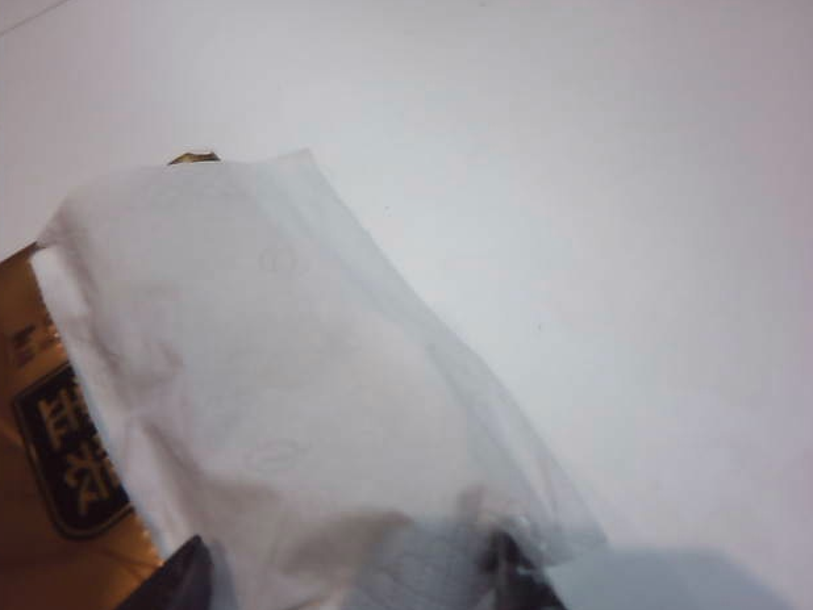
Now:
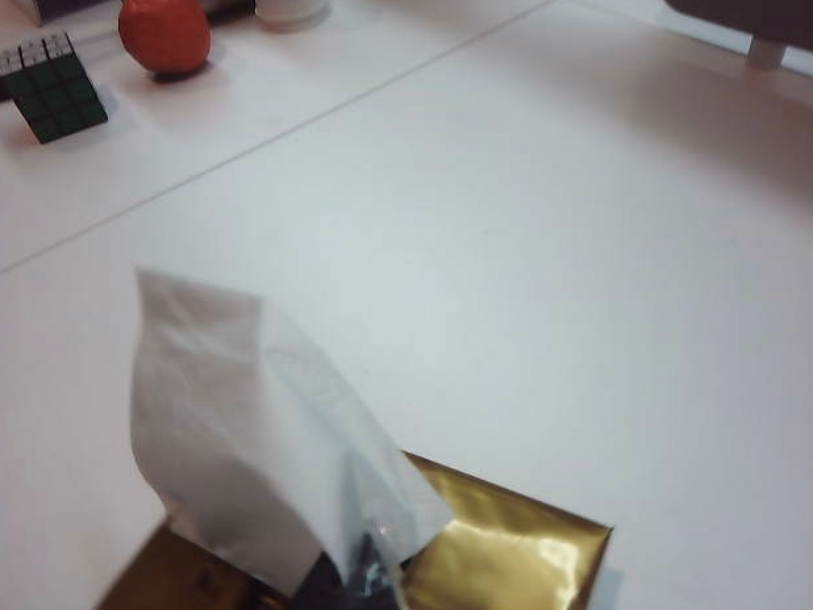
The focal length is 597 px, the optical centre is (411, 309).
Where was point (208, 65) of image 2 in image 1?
out of view
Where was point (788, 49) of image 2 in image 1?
out of view
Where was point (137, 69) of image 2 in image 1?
out of view
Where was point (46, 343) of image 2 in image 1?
out of view
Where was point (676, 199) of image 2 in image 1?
out of view
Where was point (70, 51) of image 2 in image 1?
out of view
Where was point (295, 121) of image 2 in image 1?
out of view
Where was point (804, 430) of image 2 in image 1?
out of view
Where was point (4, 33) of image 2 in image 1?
out of view
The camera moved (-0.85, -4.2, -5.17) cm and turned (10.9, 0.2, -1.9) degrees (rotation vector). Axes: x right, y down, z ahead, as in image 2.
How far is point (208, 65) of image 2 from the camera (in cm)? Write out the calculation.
Match in image 1: out of view, so can't triangulate
Depth ≈ 55.3 cm
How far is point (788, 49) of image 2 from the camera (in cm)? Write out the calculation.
Match in image 1: out of view, so can't triangulate
Depth ≈ 44.5 cm
